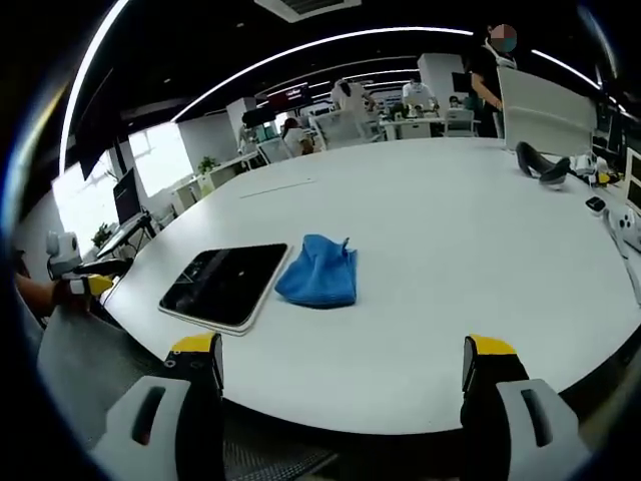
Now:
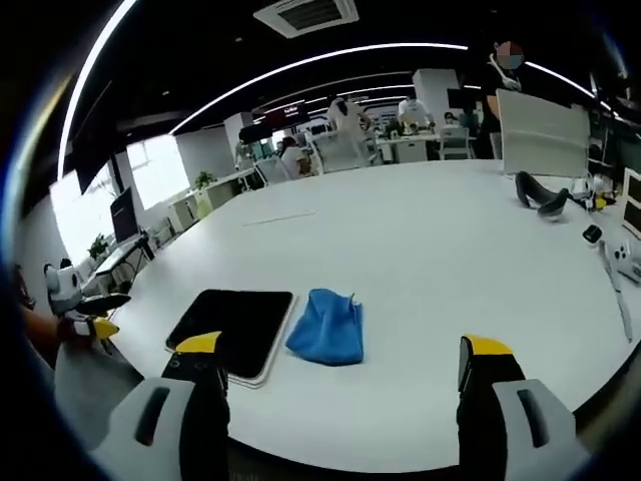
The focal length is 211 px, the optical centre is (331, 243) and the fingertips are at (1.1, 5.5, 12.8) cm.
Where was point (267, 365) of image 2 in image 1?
[255, 311]
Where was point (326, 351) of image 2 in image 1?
[315, 293]
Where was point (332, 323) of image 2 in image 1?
[323, 266]
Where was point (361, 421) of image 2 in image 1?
[350, 370]
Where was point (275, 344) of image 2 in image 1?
[265, 291]
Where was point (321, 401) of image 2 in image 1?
[307, 346]
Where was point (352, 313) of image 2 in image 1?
[345, 257]
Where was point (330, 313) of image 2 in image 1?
[323, 257]
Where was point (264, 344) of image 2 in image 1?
[254, 293]
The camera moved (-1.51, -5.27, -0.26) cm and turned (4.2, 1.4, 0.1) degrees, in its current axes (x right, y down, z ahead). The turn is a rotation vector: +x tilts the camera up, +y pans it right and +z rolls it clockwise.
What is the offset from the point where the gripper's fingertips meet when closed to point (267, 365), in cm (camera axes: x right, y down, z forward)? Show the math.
Same point in image 1: (255, 311)
Lens distortion: too large to triangulate
Estimated depth ≈ 21.5 cm
Right of the camera ≈ -7.6 cm
Down from the camera ≈ 14.6 cm
From the fingertips = (right, down, depth) - fingertips = (-7.6, 14.6, 21.5) - (1.1, 5.5, 12.8) = (-8.7, 9.1, 8.7) cm
Between the fingers? no
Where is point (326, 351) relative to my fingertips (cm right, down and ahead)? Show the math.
Same point in image 1: (315, 293)
Lens distortion: too large to triangulate
Estimated depth ≈ 21.2 cm
Right of the camera ≈ -0.6 cm
Down from the camera ≈ 11.9 cm
From the fingertips = (right, down, depth) - fingertips = (-0.6, 11.9, 21.2) - (1.1, 5.5, 12.8) = (-1.7, 6.4, 8.4) cm
Between the fingers? no
